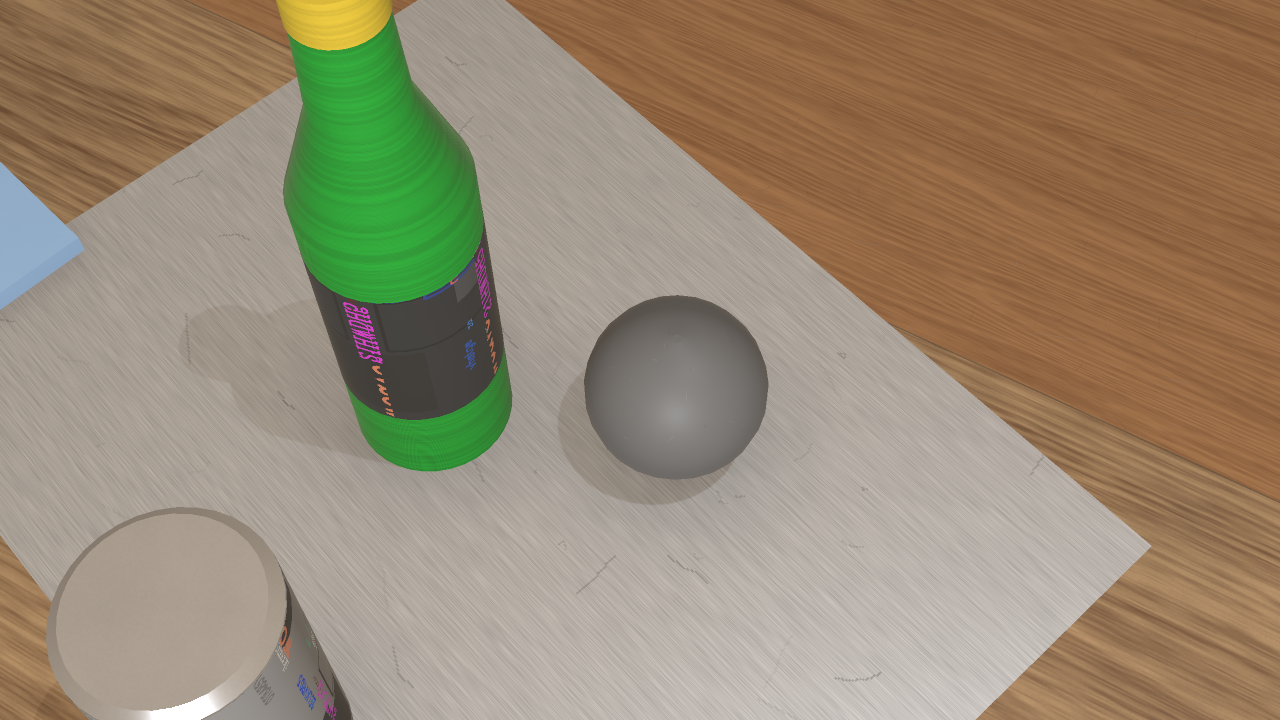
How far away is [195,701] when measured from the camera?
420mm

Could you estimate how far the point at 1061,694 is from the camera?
0.54m

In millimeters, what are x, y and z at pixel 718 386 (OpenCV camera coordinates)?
(27, 9, 540)

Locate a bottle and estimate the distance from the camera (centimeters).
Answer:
(393,241), 47.0 centimeters

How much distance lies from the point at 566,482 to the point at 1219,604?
0.784 ft

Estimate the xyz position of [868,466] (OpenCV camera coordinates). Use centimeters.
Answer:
(8.6, 4.0, 59.1)

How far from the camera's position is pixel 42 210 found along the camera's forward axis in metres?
0.65

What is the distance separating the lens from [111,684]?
423 mm

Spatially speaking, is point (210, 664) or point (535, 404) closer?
point (210, 664)

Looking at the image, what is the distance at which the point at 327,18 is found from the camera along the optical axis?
1.333 ft

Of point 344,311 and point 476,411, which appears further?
point 476,411

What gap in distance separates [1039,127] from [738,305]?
52.43 inches

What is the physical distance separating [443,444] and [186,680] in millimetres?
170

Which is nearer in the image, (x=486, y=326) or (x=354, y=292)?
(x=354, y=292)

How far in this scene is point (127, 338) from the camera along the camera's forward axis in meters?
0.62

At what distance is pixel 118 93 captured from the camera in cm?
69.0

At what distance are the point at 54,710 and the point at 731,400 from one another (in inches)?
10.15

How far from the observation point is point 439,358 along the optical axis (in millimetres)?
527
